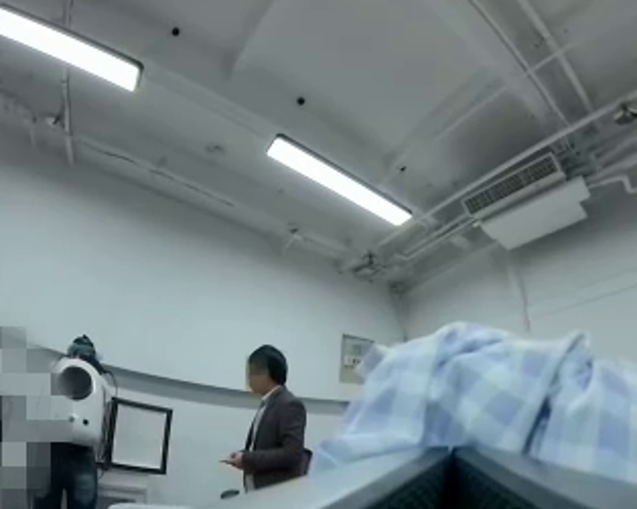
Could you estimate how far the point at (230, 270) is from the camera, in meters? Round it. Roughly 3.18 meters.
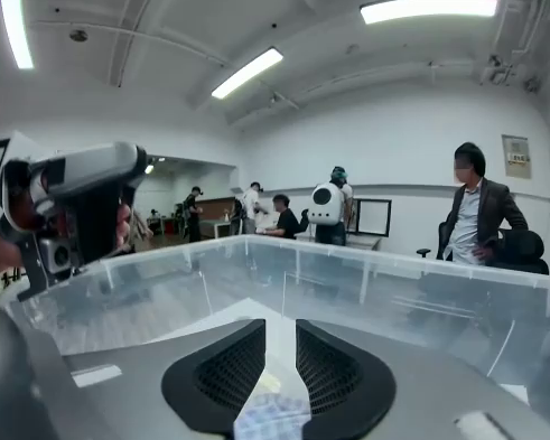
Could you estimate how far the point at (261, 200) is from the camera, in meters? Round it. Roughly 3.88 meters.
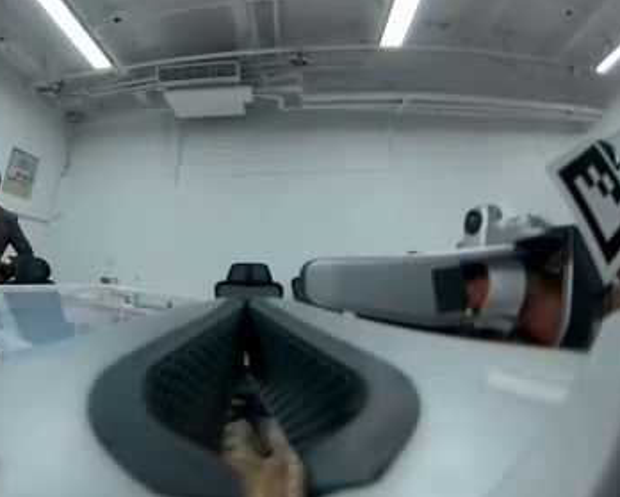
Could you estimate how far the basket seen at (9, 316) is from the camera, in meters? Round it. Roughly 0.42 meters.
